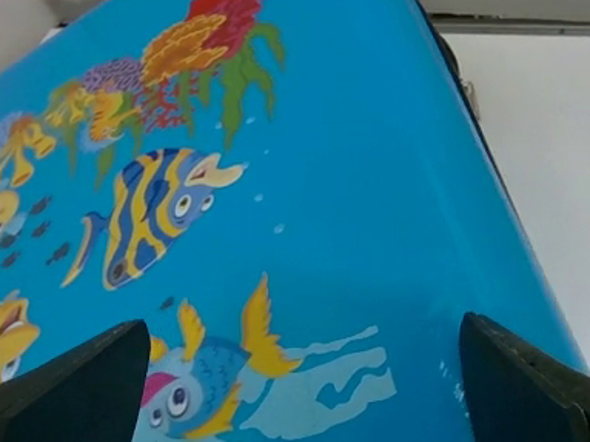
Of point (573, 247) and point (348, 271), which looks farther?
point (573, 247)

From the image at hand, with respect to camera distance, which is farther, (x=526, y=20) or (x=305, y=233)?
(x=526, y=20)

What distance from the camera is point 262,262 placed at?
187 mm

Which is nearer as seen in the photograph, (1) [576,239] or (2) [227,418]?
(2) [227,418]

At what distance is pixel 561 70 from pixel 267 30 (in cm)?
33.4

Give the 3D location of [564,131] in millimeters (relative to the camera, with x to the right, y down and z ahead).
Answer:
(207, -68, 460)

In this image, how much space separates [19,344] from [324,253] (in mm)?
120

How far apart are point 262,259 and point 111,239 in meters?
0.070

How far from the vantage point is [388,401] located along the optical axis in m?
0.145

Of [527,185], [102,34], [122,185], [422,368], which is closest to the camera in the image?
[422,368]

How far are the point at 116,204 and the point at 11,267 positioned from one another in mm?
53

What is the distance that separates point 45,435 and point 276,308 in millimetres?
86

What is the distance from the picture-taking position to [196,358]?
6.93 inches

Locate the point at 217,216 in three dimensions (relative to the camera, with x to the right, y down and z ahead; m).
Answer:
(-0.026, -0.001, 0.207)

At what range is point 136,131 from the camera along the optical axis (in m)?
0.261

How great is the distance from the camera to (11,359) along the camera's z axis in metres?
0.217

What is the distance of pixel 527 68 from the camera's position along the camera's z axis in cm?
51.1

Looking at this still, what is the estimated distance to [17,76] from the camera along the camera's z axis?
0.362 m

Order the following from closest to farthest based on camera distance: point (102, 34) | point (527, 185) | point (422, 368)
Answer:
1. point (422, 368)
2. point (102, 34)
3. point (527, 185)

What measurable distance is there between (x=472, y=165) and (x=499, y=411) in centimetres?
8.6

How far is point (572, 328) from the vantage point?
0.375 meters

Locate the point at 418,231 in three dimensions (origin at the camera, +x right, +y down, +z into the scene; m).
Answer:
(0.035, 0.003, 0.171)

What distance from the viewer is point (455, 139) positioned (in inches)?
7.42
